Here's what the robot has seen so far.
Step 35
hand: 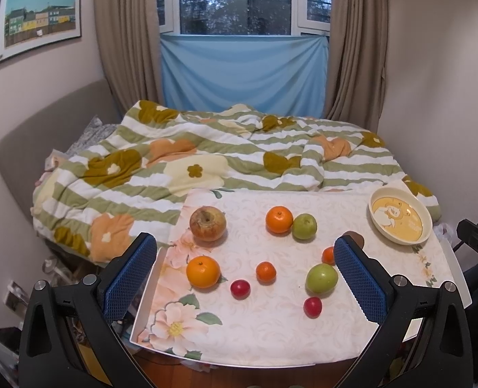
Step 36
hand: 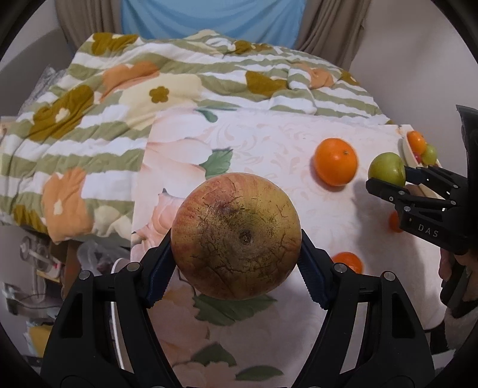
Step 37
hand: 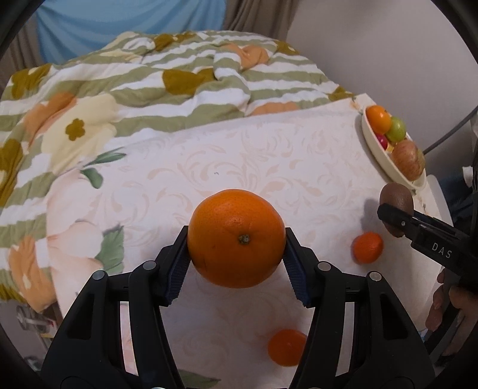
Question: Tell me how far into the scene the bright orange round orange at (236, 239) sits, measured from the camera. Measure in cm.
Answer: 8.3 cm

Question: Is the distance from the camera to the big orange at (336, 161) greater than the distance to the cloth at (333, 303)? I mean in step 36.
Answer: yes

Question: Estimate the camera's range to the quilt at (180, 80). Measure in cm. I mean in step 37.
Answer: 47.3 cm

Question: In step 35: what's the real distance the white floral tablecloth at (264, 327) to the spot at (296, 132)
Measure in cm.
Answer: 107.5 cm

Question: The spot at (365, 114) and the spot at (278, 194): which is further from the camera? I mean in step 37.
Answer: the spot at (365, 114)

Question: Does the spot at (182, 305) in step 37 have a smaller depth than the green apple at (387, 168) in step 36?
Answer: yes

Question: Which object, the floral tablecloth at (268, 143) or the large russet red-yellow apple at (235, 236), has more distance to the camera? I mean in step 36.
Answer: the floral tablecloth

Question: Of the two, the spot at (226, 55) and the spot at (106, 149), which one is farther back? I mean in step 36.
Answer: the spot at (226, 55)

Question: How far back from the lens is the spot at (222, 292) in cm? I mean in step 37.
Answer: 13.2 cm

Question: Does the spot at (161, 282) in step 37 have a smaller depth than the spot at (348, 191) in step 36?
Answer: yes

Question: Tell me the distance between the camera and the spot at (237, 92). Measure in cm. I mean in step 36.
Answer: 57.8 cm

